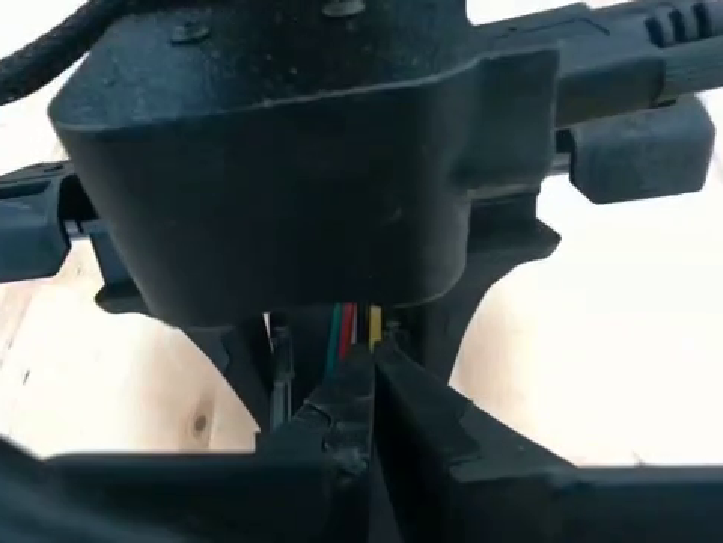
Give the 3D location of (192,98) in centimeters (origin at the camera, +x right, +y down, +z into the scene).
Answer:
(-2.2, -2.2, 6.1)

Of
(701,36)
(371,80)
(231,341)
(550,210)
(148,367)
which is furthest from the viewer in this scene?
(550,210)

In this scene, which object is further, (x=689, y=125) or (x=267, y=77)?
(x=689, y=125)

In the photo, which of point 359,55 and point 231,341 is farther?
point 231,341

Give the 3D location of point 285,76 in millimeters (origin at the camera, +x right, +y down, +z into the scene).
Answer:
(-10, -25, 63)

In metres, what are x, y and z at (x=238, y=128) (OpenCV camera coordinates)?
(-0.016, -0.018, 0.060)

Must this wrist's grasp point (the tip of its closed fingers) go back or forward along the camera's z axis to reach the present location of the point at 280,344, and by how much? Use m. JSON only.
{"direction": "forward", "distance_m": 0.046}

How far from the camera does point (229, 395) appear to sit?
0.182m

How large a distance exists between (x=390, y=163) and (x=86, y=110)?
0.041 m

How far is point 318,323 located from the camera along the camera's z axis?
15.4 centimetres

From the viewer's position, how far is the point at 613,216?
24.3 centimetres

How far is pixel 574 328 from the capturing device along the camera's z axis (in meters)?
0.210

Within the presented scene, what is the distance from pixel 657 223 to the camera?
23.9 centimetres

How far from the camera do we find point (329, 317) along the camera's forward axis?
15.4cm

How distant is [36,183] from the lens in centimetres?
11.5

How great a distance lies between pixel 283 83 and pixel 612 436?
0.180m

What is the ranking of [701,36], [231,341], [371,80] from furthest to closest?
[231,341] > [701,36] > [371,80]

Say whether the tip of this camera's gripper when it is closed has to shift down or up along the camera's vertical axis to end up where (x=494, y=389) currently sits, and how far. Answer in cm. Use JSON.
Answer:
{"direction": "down", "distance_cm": 2.5}

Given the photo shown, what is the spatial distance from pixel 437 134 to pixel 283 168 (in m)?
0.021

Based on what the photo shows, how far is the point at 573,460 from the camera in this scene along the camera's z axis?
0.177 meters

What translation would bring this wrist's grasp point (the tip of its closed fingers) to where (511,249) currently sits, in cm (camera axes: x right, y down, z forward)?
(3.6, -2.5, 1.9)

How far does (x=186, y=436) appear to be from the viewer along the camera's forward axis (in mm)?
173

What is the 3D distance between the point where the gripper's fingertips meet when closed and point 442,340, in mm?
44

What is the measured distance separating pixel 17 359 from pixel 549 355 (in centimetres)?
21.5

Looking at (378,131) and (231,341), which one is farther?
(231,341)

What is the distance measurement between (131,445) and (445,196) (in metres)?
0.156

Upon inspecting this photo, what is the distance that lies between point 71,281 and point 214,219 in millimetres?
177
